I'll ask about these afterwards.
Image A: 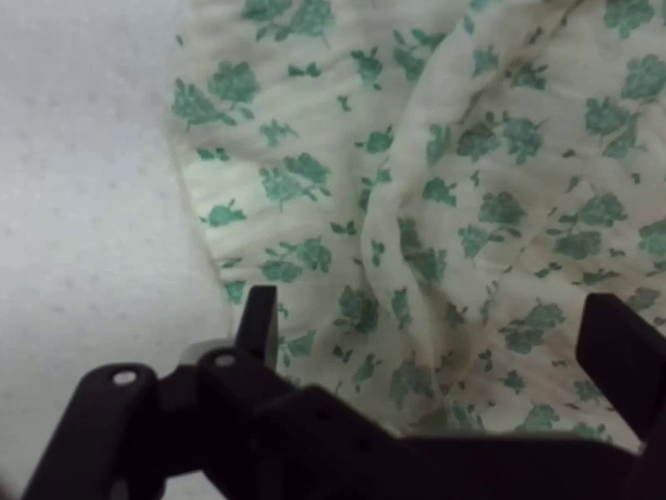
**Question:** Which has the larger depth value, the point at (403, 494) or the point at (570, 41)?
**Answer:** The point at (570, 41)

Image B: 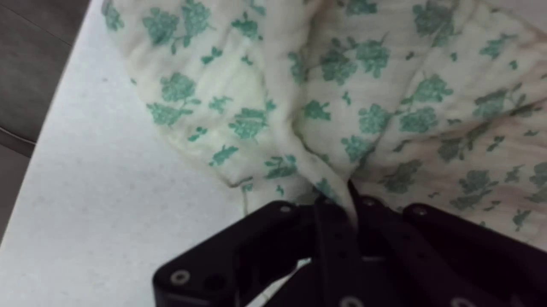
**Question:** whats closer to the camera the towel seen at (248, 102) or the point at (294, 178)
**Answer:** The towel seen at (248, 102)

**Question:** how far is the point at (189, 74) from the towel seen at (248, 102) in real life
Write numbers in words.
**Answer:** Twenty-seven millimetres

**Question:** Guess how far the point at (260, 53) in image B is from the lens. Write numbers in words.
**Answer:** One hundred twenty-nine millimetres

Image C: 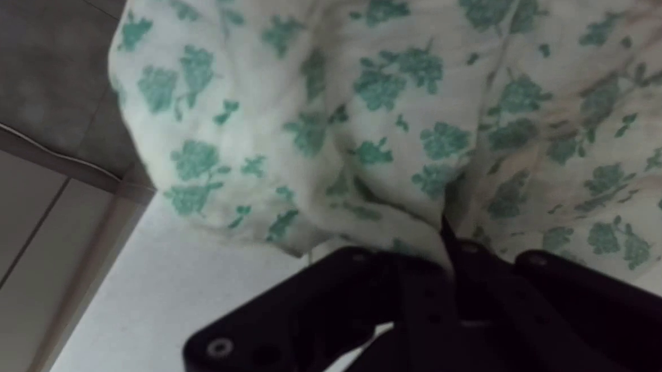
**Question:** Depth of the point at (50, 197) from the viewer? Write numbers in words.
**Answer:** One thousand twenty-five millimetres

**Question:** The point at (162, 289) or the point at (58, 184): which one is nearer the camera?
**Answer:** The point at (162, 289)

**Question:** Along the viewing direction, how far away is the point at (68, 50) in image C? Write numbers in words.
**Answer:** Nine hundred seventy-eight millimetres

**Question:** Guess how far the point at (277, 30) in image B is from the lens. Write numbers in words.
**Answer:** One hundred twenty-two millimetres

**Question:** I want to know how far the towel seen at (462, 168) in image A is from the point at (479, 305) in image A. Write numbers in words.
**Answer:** Fifty millimetres

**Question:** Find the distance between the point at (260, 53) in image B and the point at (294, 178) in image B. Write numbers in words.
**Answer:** Sixty-five millimetres

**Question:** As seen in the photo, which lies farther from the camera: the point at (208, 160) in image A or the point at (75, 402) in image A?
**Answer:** The point at (208, 160) in image A

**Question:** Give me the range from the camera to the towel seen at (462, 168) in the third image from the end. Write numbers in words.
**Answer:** One hundred eighty-two millimetres

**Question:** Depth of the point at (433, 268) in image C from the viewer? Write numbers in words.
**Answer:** One hundred thirteen millimetres

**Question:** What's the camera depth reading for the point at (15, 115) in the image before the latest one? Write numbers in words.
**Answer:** One thousand eighty-six millimetres

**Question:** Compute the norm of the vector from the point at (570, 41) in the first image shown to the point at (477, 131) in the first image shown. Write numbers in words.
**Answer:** Thirty-five millimetres

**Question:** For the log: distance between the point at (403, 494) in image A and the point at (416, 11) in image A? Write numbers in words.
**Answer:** One hundred thirty-two millimetres

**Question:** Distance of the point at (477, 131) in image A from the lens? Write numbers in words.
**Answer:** One hundred seventy-four millimetres

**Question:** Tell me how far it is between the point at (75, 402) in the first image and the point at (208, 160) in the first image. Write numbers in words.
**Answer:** One hundred millimetres

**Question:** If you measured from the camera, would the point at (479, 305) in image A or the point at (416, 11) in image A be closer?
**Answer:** The point at (416, 11) in image A

